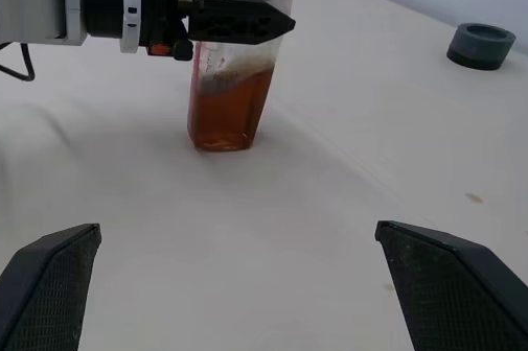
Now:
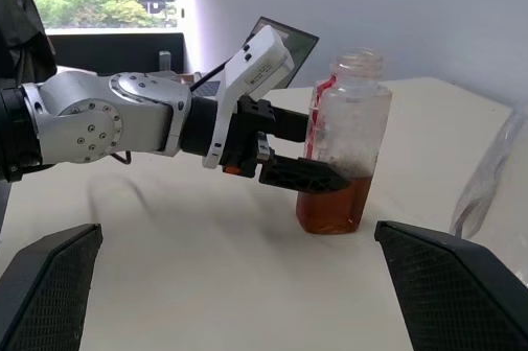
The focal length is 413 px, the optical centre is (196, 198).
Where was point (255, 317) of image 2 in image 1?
[152, 242]
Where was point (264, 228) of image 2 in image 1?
[164, 146]
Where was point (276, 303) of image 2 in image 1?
[175, 225]
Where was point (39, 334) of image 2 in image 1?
on the gripper
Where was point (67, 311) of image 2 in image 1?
on the gripper
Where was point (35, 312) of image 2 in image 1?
on the gripper
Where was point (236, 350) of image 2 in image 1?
[131, 280]
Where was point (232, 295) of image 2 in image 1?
[128, 221]
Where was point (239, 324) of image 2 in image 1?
[135, 251]
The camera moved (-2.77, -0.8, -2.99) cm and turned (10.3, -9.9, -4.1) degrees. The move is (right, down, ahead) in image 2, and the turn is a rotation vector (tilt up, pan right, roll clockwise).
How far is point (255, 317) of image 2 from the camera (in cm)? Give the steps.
Match in image 1: (152, 242)
Lens distortion: small
Without the rotation = (152, 242) rotated by (-10.3, 9.9, 4.1) degrees = (218, 318)
Parallax in x = 218 − 255 = -37 px
Pixels from centre = 218 − 196 = 22 px
Depth = (focal length × move right − pixels from centre × move ahead) / parallax = (413 × (-2.77) − 22 × (-2.99)) / (-37) = (-1144.01 − (-65.78)) / (-37) = -1078.23 / (-37) = 29.1 cm
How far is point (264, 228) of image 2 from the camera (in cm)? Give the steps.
Match in image 1: (164, 146)
Lens distortion: small
Without the rotation = (164, 146) rotated by (-10.3, 9.9, 4.1) degrees = (237, 221)
Parallax in x = 237 − 264 = -27 px
Pixels from centre = 237 − 196 = 41 px
Depth = (focal length × move right − pixels from centre × move ahead) / parallax = (413 × (-2.77) − 41 × (-2.99)) / (-27) = (-1144.01 − (-122.59)) / (-27) = -1021.42 / (-27) = 37.8 cm
